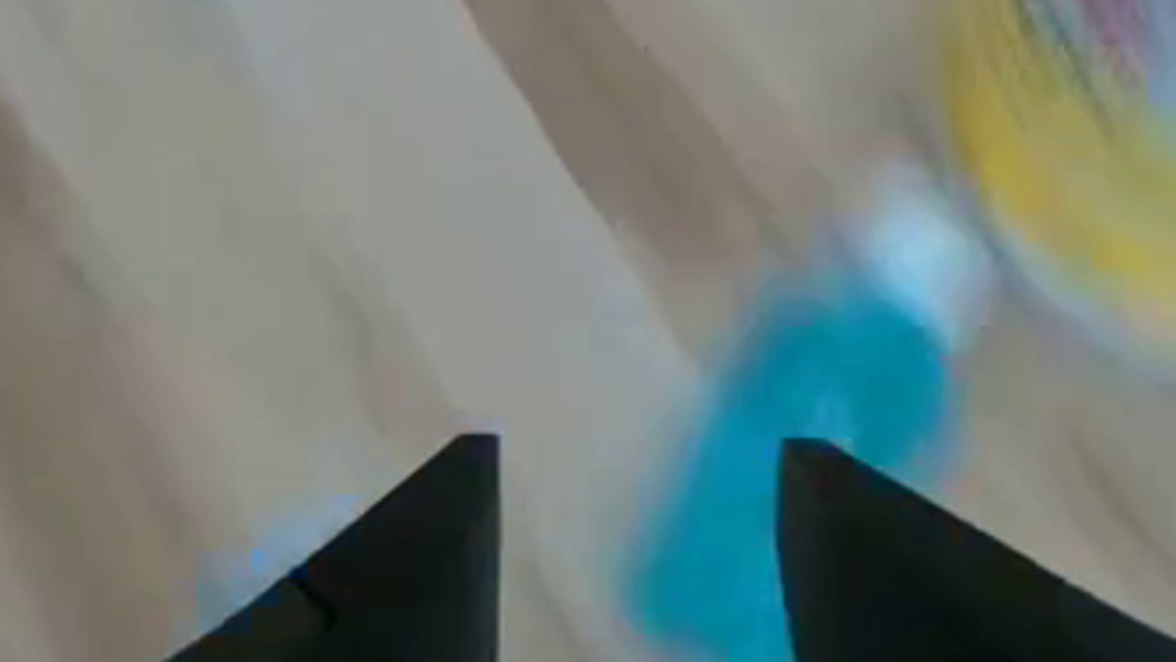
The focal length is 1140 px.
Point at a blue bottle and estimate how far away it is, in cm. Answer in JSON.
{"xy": [862, 323], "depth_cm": 21.6}
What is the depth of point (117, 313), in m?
0.222
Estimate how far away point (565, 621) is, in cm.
20.2
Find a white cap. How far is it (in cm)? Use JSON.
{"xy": [918, 246], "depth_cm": 21.9}
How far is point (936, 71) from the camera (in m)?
0.213
